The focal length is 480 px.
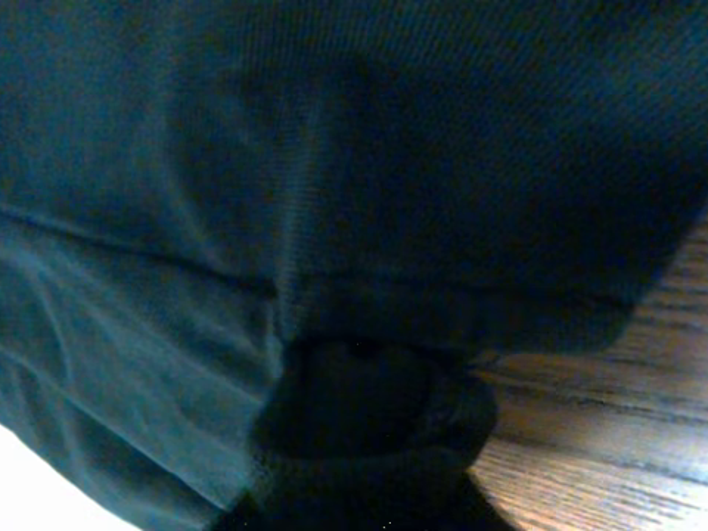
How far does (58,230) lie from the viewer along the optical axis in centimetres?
15.8

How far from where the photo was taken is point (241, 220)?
0.347 ft

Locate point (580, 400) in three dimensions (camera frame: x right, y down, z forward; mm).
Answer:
(38, 23, 80)

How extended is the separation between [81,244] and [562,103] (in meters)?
0.144

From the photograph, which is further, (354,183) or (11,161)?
(11,161)

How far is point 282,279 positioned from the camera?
97 millimetres

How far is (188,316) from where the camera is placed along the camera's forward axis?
0.124m

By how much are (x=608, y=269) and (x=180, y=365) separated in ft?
0.364

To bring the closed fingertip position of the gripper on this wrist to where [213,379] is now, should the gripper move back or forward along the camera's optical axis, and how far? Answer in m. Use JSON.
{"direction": "forward", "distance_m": 0.031}

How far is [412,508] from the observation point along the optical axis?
6.6 centimetres

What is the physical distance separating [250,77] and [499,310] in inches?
2.48

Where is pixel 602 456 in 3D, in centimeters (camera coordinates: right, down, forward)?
(4.3, 3.3, 8.1)

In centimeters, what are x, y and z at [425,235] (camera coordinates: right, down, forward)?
(1.2, -0.5, 8.0)

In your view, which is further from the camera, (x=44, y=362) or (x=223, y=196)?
(x=44, y=362)

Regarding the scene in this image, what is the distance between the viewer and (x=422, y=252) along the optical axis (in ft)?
0.265

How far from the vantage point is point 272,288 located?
10.3 centimetres

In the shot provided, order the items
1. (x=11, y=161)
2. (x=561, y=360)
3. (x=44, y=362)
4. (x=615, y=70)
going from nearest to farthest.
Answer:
(x=615, y=70), (x=561, y=360), (x=11, y=161), (x=44, y=362)

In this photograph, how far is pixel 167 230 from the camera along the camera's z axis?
12.3cm

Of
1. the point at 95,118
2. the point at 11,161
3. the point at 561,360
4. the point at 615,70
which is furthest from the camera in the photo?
the point at 11,161

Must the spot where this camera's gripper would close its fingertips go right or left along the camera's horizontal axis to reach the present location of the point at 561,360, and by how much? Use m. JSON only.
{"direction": "right", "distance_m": 0.033}

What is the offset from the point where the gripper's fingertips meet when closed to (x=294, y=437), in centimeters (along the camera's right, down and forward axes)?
(-1.1, -0.8, -2.1)

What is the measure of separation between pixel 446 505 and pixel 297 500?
0.020 meters

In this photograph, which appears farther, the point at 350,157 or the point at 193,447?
the point at 193,447

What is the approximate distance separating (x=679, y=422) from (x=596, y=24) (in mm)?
59

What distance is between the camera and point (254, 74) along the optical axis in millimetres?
90

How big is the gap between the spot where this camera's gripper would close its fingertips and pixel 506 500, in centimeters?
3.2

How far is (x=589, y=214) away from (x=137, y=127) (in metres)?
0.103
